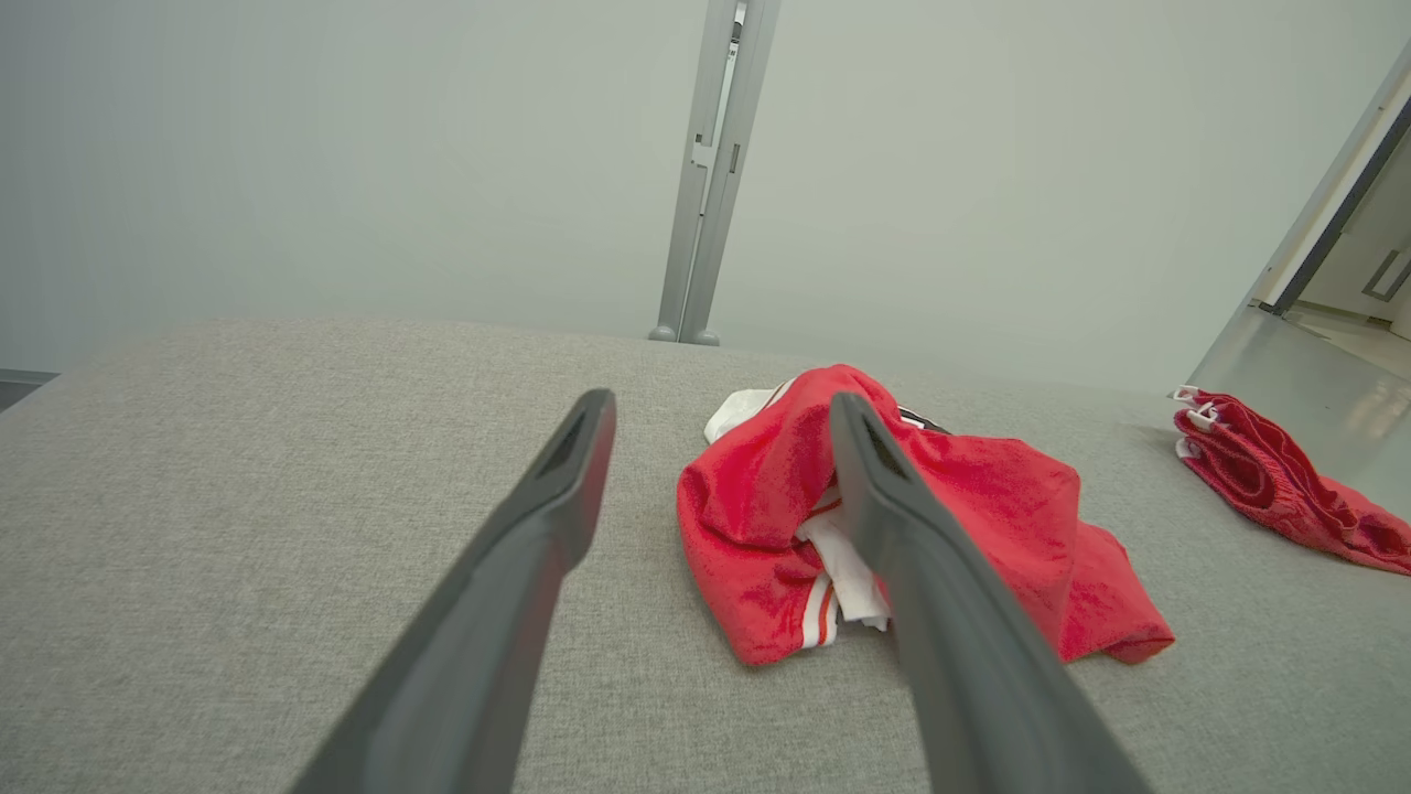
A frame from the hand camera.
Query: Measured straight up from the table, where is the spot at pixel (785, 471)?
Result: 6 centimetres
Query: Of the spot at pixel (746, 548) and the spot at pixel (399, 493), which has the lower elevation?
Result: the spot at pixel (399, 493)
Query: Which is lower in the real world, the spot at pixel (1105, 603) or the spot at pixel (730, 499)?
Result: the spot at pixel (1105, 603)
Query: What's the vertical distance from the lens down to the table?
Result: 21 centimetres
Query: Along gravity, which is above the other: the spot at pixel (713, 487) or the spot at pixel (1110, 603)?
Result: the spot at pixel (713, 487)
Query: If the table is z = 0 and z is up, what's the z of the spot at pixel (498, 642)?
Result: 15 centimetres
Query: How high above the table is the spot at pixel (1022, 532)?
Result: 5 centimetres
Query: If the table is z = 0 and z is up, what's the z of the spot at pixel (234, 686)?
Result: 0 centimetres
